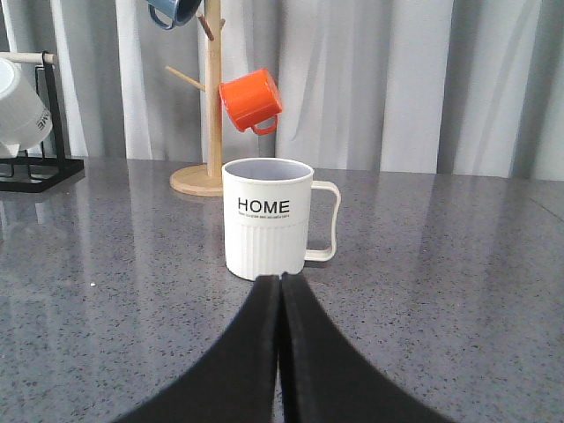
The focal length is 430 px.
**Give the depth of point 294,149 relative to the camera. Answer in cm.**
The depth of point 294,149 is 75.8 centimetres.

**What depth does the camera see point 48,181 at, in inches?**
The range from the camera to point 48,181 is 23.9 inches.

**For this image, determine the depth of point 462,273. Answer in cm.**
The depth of point 462,273 is 42.0 centimetres.

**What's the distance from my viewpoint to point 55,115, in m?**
Seen from the camera, point 55,115 lies at a depth of 0.637 metres.

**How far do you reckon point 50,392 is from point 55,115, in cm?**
The distance from point 50,392 to point 55,115 is 48.2 centimetres.

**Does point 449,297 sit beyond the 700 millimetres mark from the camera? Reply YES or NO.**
NO

